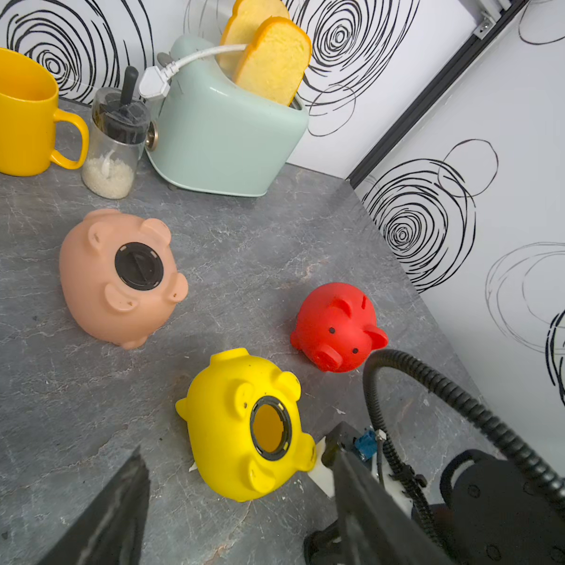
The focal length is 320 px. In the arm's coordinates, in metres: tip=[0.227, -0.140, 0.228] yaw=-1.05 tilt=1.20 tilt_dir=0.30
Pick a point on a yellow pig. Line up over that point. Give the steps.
Yellow pig: pixel (246, 423)
Where the gripper would land: (99, 519)
Offset right in the image ≈ 0.081 m
Offset up in the image ≈ 0.056 m
Image right, in the arm's axes = (cos(yaw), sin(yaw)) = (cos(-1.05), sin(-1.05)) = (0.498, -0.867)
Image up, in the arm's axes = (-sin(yaw), cos(yaw)) = (0.867, 0.498)
Move = offset right · image right + offset up · image up = 0.081 · (0.498, -0.867) + 0.056 · (0.867, 0.498) = (0.089, -0.042) m
Target = tip + move = (0.227, -0.140) + (0.089, -0.042) = (0.316, -0.182) m
Length of the move = √(0.089² + (-0.042)²) = 0.098 m
Lined up before moving (within 0.02 m)? 0.098 ≥ 0.02, so no
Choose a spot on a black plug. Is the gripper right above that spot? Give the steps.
Black plug: pixel (140, 265)
Where the gripper would land: (99, 519)
Offset right in the image ≈ -0.026 m (measured in the arm's xy plane; from this camera angle, the point appears right of the landing spot)
Offset up in the image ≈ 0.168 m
Image right, in the arm's axes = (cos(yaw), sin(yaw)) = (cos(-1.05), sin(-1.05)) = (0.498, -0.867)
Image up, in the arm's axes = (-sin(yaw), cos(yaw)) = (0.867, 0.498)
Move = offset right · image right + offset up · image up = -0.026 · (0.498, -0.867) + 0.168 · (0.867, 0.498) = (0.133, 0.106) m
Target = tip + move = (0.227, -0.140) + (0.133, 0.106) = (0.360, -0.034) m
Length of the move = √(0.133² + 0.106²) = 0.170 m
Lined up (within 0.02 m)? 0.170 ≥ 0.02, so no
